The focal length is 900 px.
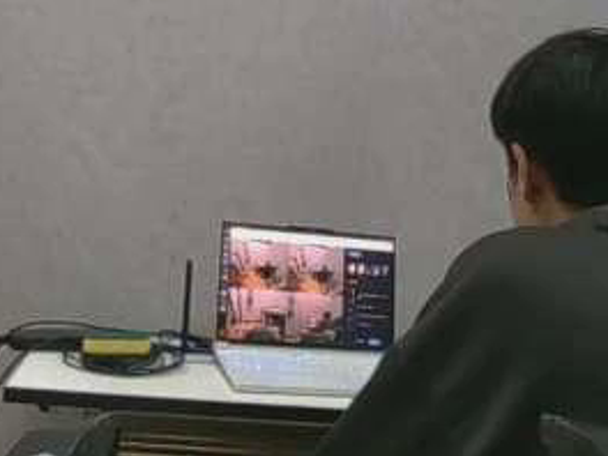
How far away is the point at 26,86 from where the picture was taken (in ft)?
5.80

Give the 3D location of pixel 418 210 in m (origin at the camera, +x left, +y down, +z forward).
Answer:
(-0.239, -0.037, 1.906)

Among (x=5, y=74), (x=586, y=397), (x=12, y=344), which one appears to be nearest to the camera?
(x=586, y=397)

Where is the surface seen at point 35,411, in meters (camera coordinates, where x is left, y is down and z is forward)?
(0.529, 0.361, 1.763)

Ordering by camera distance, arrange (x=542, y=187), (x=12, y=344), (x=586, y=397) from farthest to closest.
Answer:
1. (x=12, y=344)
2. (x=542, y=187)
3. (x=586, y=397)

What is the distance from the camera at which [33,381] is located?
1336mm

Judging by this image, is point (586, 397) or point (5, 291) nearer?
point (586, 397)

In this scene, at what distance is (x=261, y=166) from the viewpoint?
1.85 meters

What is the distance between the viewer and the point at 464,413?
0.78 m

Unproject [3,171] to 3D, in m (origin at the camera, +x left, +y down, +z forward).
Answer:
(0.595, -0.112, 1.770)

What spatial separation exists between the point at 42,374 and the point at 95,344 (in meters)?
0.12

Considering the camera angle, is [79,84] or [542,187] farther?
[79,84]

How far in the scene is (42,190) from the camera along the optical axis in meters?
1.78

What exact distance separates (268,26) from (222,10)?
3.88 inches

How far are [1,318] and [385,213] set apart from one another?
0.81 metres

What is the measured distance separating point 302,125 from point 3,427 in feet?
2.80

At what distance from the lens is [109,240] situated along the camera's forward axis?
1.81 metres

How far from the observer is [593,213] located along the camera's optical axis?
84.2 cm

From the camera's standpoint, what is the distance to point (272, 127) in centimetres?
185.0

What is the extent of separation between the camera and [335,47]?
186.1 cm

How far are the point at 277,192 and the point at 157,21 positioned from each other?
420mm

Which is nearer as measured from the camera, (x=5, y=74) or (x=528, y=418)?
(x=528, y=418)

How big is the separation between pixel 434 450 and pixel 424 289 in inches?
45.03
